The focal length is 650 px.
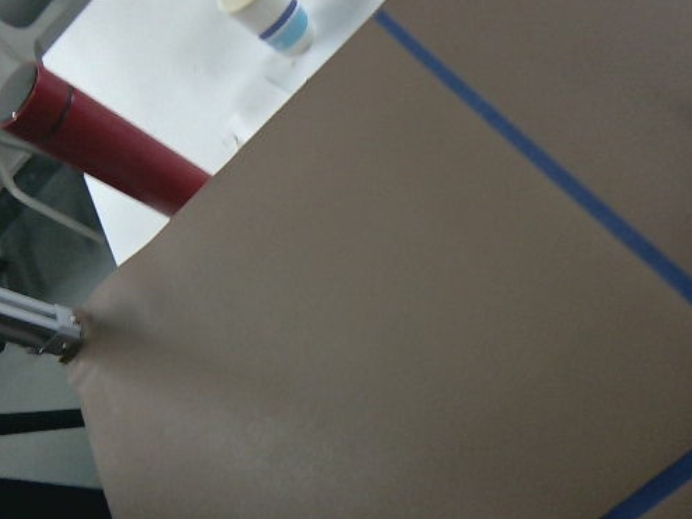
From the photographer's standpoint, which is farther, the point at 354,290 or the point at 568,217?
the point at 354,290

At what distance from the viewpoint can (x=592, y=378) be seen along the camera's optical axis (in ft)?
1.083

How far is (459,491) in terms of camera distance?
34.4 cm

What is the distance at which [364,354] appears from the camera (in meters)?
0.408

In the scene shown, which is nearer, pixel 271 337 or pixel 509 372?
pixel 509 372

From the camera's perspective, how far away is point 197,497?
0.431 metres

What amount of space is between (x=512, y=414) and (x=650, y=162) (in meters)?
0.161

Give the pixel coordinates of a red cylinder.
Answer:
[106,141]

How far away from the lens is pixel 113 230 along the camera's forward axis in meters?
0.674

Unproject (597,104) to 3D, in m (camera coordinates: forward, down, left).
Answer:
(0.397, -0.095, -0.154)

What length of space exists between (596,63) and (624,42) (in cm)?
2.0

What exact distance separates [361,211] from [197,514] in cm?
22.9

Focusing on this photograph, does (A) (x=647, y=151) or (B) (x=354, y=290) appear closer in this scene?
(A) (x=647, y=151)

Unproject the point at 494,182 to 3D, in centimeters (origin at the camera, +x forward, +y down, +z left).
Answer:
(41.2, -4.9, -9.4)

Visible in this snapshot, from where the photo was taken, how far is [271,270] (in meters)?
0.477

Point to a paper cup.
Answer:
(266, 3)

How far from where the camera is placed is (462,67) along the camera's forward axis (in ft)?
1.542

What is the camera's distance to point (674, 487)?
0.942ft

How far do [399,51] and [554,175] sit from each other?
0.602 feet
